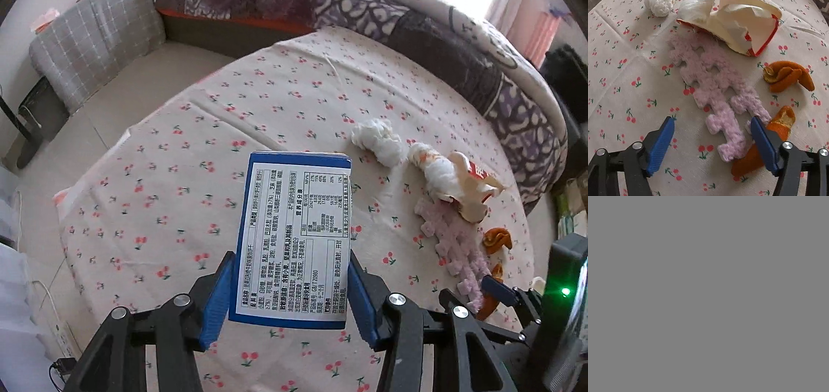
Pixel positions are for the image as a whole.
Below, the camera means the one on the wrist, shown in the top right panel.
**Question:** Is the distance from the camera to the pink foam strip at (713, 90) greater than the distance to the surface at (778, 7)? Answer yes or no.
**Answer:** no

**Question:** Looking at this photo, what's the depth of the surface at (714, 101)? Tell me briefly.
**Answer:** Depth: 13.1 cm.

**Question:** Is the surface at (808, 88) less than 19 cm away from where the picture was taken? Answer yes or no.
**Answer:** yes

**Question:** Tell me the distance from the camera to the surface at (670, 195). Answer in a sentence.
**Answer:** Its depth is about 11.3 cm.

**Question:** How long would a straight line from the surface at (686, 75) to the pink foam strip at (713, 90) be? Tell me briefly.
**Answer:** Roughly 3.4 cm in a straight line.

